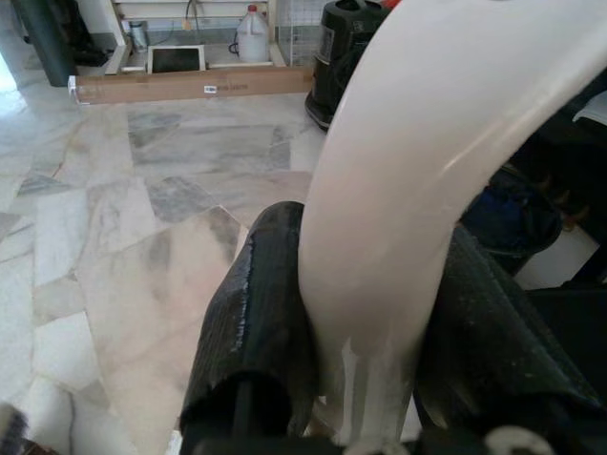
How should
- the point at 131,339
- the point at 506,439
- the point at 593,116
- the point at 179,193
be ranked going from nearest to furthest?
1. the point at 506,439
2. the point at 593,116
3. the point at 131,339
4. the point at 179,193

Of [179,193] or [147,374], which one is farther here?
[179,193]

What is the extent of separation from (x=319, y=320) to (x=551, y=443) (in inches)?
1.96

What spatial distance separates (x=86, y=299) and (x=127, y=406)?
288 mm

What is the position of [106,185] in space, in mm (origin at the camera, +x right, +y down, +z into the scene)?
(-610, -130, 1193)

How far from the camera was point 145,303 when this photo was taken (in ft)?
2.96

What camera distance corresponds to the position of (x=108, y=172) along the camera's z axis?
123.9 centimetres

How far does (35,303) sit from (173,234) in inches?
13.64

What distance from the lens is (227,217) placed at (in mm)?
1105

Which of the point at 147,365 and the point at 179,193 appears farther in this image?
the point at 179,193

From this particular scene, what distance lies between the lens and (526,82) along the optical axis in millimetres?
74

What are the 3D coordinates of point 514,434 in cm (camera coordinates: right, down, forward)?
(3.9, 3.8, 7.2)

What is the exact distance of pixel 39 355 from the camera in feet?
2.66

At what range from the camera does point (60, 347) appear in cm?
82.4

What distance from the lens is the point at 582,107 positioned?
0.69 meters

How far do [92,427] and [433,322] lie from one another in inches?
33.71

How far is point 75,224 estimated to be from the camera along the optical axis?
1.07 m

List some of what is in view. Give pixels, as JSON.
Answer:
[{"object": "pale dustpan handle", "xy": [399, 161]}]
